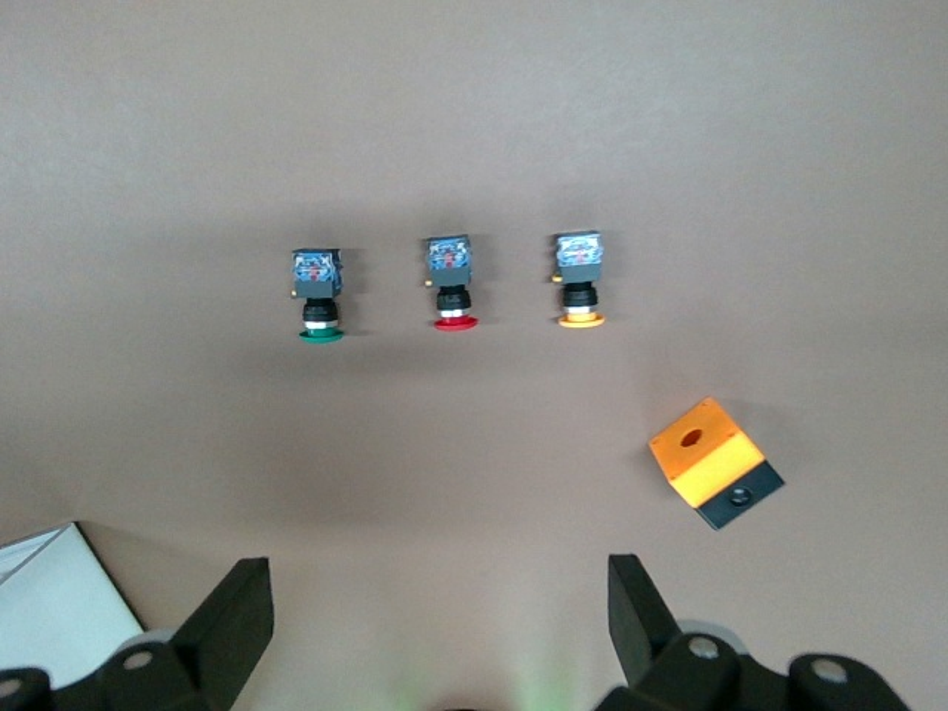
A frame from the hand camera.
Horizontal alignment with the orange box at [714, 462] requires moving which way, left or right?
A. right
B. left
A. right
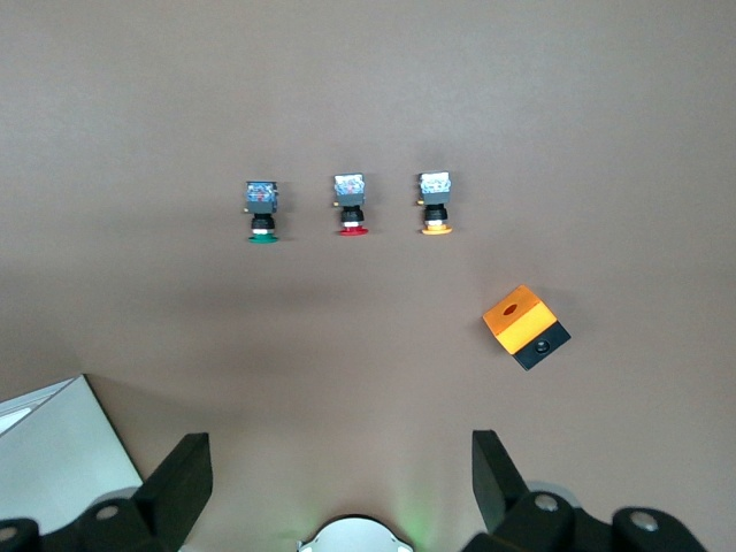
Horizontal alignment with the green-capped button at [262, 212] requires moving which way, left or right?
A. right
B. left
B. left
